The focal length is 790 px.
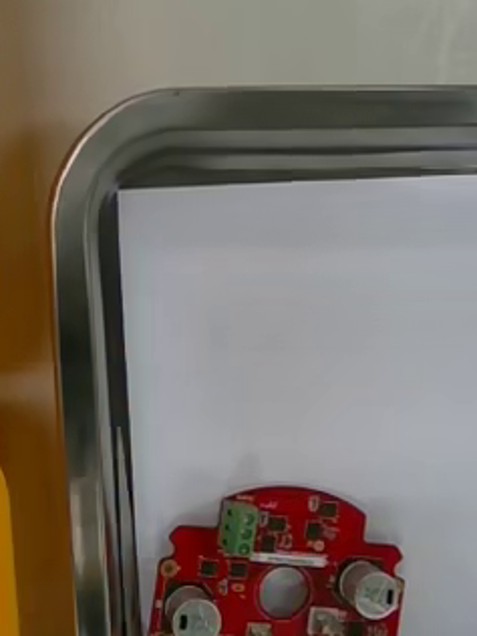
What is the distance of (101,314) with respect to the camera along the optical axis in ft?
0.76

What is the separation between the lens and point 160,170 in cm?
24.8

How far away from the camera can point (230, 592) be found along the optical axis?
0.27 m

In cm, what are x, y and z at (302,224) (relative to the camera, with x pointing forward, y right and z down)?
(26.8, 2.1, -3.1)

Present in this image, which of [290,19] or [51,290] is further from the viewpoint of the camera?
[290,19]

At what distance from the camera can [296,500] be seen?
279mm

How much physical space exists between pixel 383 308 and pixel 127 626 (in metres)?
0.14

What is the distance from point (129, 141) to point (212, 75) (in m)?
0.05

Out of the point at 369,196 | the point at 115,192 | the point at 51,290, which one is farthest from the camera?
the point at 369,196

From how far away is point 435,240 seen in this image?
11.06 inches

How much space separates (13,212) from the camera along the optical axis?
0.24 meters

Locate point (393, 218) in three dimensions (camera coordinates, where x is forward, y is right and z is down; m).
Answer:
(0.276, 0.052, -0.034)

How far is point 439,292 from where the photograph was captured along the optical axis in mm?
284

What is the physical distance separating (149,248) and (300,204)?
0.173 feet

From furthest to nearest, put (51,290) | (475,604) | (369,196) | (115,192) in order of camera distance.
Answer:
(475,604), (369,196), (115,192), (51,290)

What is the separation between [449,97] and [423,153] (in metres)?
0.03

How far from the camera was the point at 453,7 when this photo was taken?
0.27 m

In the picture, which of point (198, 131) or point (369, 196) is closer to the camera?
point (198, 131)

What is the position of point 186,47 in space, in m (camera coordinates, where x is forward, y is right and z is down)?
(0.251, -0.017, -0.085)

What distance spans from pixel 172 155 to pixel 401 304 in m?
0.10

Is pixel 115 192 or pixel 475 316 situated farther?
pixel 475 316

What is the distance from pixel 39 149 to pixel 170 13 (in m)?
0.06

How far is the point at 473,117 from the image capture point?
24.6cm
